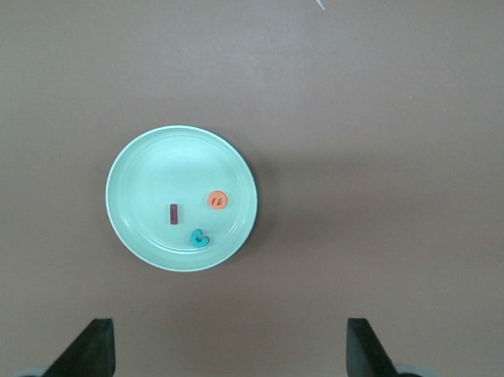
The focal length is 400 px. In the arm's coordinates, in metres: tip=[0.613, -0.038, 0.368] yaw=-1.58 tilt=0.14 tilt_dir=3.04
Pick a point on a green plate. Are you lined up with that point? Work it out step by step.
Green plate: pixel (175, 164)
Where the gripper would land: (252, 161)
Offset right in the image ≈ -0.102 m
Offset up in the image ≈ -0.001 m
Image right, in the arm's axes = (cos(yaw), sin(yaw)) = (cos(-1.58), sin(-1.58)) = (-0.009, -1.000)
Image up, in the arm's axes = (-sin(yaw), cos(yaw)) = (1.000, -0.009)
Move = offset right * image right + offset up * image up = -0.102 * (-0.009, -1.000) + (-0.001) * (1.000, -0.009) = (0.000, 0.102) m
Target = tip + move = (0.613, -0.038) + (0.000, 0.102) = (0.613, 0.064) m
Distance to move = sqrt(0.000^2 + 0.102^2) = 0.102 m
Lined up (within 0.02 m)? 0.102 >= 0.02, so no
